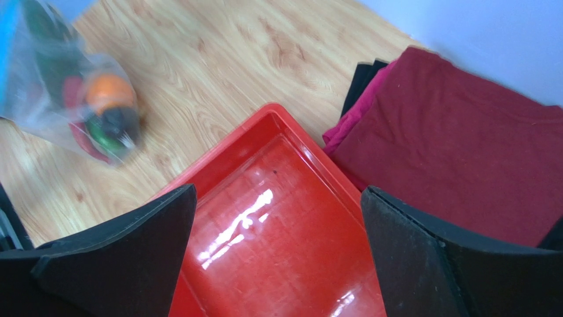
1. What side-to-side motion aligns the claw with the orange fruit at 110,93 in inches?
left 10.5
2. left shift needed to align gripper with the red chili at 73,82? Write 1 for yes and 0 for no.
1
3. How much more forward travel do the fingers need to be level with the red tray at 278,262 in inches? Leave out the unit.
2.4
